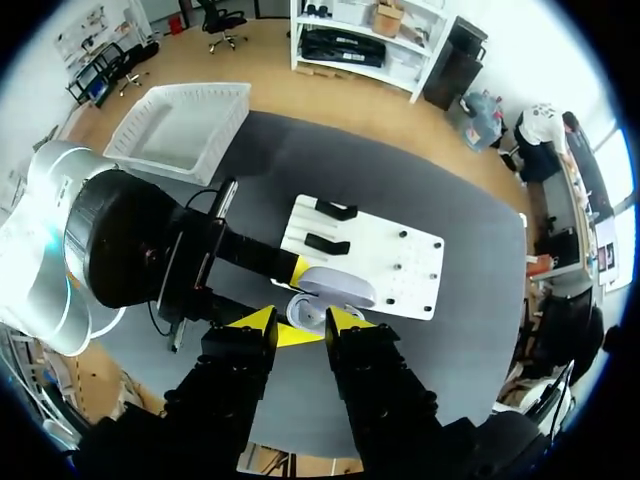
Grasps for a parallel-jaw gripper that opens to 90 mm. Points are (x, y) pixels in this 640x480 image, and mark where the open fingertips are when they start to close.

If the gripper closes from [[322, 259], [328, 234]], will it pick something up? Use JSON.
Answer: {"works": true}

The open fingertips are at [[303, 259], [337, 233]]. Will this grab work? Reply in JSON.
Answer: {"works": true}

